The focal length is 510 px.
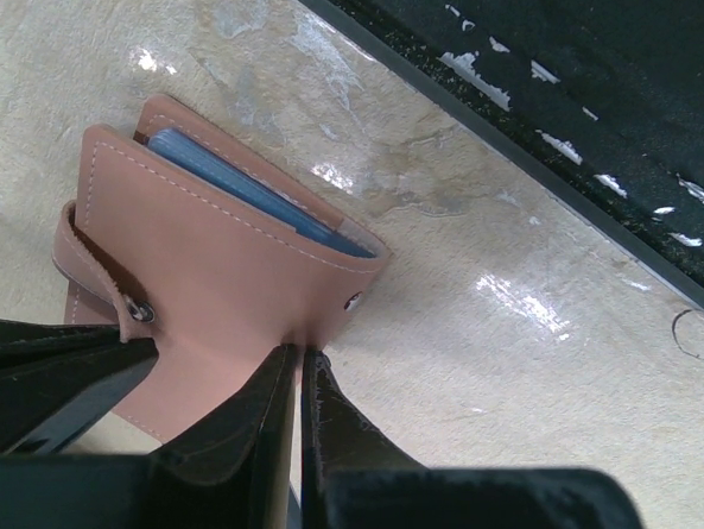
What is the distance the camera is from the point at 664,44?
9.6cm

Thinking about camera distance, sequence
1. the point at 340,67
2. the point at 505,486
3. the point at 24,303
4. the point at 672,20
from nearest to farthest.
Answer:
1. the point at 505,486
2. the point at 672,20
3. the point at 340,67
4. the point at 24,303

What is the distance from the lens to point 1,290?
0.184 metres

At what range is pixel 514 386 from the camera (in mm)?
150

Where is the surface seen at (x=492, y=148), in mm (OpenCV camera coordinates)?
(31, -26, 117)

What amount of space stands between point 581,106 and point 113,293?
12.5cm

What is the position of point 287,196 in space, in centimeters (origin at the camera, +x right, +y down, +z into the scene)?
(-1.7, -1.7, 13.2)

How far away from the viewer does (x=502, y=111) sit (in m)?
0.111

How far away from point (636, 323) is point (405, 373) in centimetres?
6.4

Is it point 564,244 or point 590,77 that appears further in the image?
point 564,244

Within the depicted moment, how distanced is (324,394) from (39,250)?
124 mm

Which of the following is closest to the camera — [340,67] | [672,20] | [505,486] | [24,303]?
[505,486]

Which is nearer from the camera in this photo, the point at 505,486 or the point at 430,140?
the point at 505,486

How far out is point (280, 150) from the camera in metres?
0.129

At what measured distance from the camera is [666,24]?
9.4cm

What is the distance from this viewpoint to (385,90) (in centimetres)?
11.6

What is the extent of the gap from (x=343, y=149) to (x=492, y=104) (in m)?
0.035

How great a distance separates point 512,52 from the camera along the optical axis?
103 mm

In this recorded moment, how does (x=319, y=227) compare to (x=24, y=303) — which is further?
(x=24, y=303)

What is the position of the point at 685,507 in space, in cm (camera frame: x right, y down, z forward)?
(10.2, 7.4, 15.8)

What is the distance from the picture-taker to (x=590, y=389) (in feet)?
0.473

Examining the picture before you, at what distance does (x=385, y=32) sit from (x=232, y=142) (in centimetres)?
4.6

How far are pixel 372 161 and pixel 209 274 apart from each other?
0.052 meters
